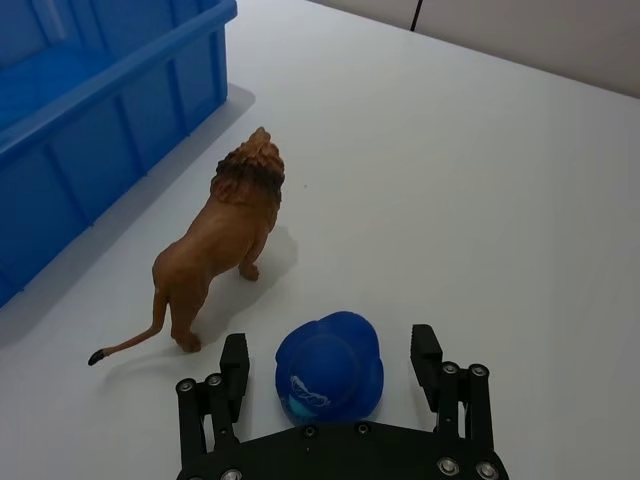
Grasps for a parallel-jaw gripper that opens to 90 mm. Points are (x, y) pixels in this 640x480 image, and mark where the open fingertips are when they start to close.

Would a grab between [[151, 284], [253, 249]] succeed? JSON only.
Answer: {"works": false, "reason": "finger_hits_object"}

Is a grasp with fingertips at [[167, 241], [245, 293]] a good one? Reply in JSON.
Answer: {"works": true}

